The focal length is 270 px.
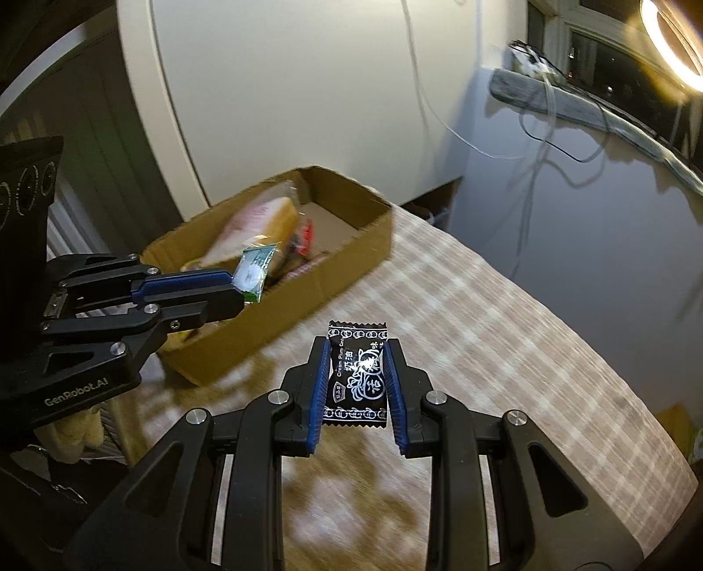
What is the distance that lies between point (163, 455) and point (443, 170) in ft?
2.291

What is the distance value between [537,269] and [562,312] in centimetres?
14.2

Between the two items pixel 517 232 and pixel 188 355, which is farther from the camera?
pixel 517 232

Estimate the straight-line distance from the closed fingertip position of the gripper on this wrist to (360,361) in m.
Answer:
0.014

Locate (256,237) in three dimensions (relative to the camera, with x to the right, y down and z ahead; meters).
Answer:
(-0.085, -0.036, 0.225)

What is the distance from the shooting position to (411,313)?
9.78 inches

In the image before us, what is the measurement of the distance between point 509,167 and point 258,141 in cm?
56.1

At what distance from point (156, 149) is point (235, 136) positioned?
0.106m

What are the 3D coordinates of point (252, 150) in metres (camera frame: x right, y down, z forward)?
(-0.136, -0.173, 0.321)

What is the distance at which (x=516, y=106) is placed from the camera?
426 mm

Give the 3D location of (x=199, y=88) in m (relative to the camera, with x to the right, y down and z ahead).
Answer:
(-0.180, -0.222, 0.220)

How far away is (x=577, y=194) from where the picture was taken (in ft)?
1.359

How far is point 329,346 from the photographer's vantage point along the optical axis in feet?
0.389

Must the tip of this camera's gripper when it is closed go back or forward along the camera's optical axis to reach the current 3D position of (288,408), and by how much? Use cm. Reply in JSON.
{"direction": "back", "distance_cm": 5.5}

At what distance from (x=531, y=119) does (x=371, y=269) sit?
0.516 meters

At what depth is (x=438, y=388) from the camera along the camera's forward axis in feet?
0.651

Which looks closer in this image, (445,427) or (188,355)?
(445,427)

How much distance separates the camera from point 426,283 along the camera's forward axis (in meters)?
0.271

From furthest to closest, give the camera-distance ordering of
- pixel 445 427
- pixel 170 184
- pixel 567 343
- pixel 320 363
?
pixel 170 184 → pixel 567 343 → pixel 320 363 → pixel 445 427

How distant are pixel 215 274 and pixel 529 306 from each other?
28.4cm

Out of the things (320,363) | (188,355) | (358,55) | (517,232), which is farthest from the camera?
(517,232)

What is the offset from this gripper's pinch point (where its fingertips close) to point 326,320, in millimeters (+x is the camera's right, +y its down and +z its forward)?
(-26, 3, 121)

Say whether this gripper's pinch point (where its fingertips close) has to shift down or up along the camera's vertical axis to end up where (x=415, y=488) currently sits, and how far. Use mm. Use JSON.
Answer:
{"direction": "down", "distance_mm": 113}

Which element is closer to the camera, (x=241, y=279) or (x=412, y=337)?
(x=241, y=279)

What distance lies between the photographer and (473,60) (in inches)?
16.54

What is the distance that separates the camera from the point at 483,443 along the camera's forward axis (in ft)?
0.203

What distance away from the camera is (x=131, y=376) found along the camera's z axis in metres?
0.071
